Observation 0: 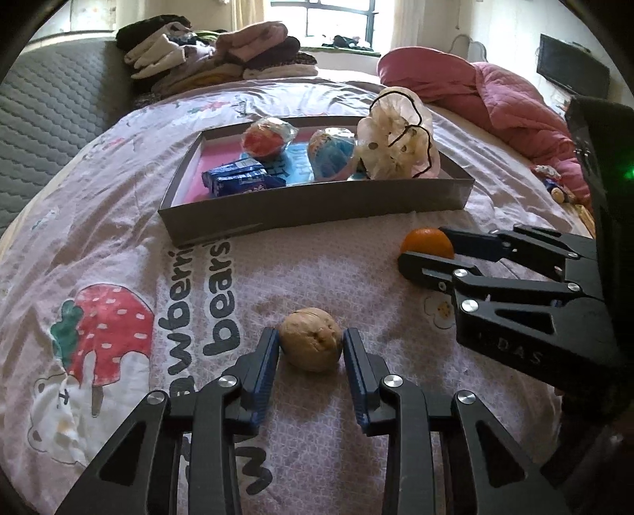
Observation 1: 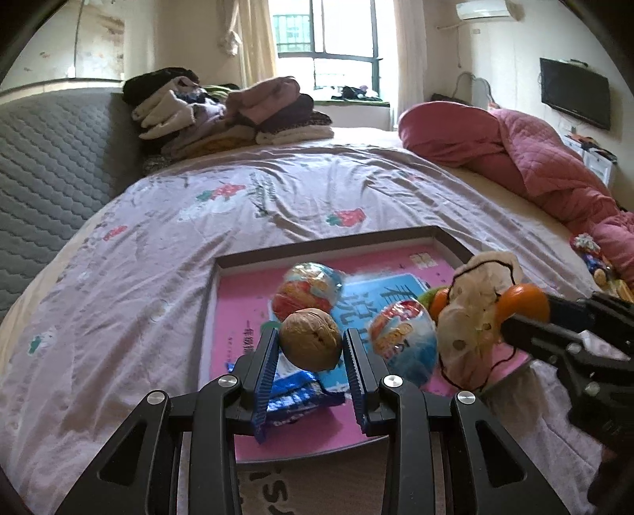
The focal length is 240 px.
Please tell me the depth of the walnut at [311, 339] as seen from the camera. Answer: Around 4.4 inches.
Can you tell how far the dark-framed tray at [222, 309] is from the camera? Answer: Around 9.8 inches.
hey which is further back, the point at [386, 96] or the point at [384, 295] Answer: The point at [386, 96].
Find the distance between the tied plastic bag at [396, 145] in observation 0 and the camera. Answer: Around 8.1 inches.
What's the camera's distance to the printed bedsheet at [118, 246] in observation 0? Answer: Around 7.2 inches.
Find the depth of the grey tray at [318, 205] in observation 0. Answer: Around 7.5 inches.
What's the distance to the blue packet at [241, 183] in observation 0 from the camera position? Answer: Around 7.7 inches.
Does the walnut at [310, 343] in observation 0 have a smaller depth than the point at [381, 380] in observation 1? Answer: No.
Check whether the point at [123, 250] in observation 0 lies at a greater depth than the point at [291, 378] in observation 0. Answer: Yes.
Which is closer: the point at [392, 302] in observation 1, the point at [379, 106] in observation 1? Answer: The point at [392, 302] in observation 1.
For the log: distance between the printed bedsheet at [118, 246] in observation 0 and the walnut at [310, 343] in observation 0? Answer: Around 8.3 inches.
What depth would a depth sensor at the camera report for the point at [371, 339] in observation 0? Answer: Around 5.3 inches.
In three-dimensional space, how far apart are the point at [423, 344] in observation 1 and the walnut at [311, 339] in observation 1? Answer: Around 3.2 inches.
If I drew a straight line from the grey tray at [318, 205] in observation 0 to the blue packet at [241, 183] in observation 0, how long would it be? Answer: Around 2.8 inches.
